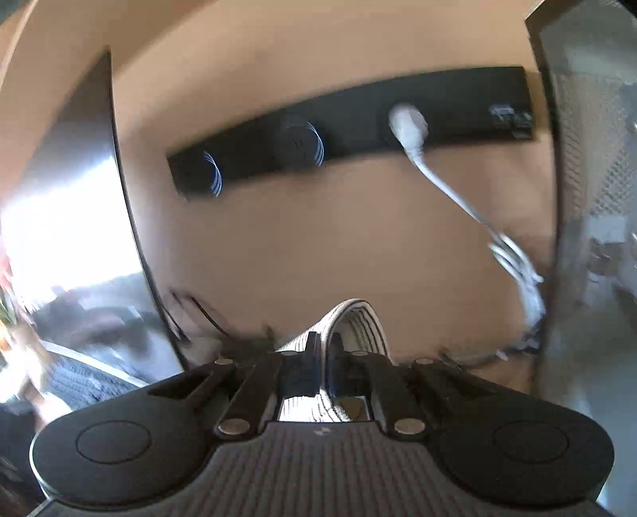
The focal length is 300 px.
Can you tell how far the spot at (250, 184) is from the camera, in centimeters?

37.6 centimeters

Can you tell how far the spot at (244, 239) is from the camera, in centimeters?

41.7 centimeters

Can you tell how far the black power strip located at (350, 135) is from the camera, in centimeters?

30.4 centimeters

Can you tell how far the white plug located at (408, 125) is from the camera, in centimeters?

24.5 centimeters

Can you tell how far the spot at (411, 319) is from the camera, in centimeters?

39.0 centimeters

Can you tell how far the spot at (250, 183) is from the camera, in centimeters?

37.5 centimeters

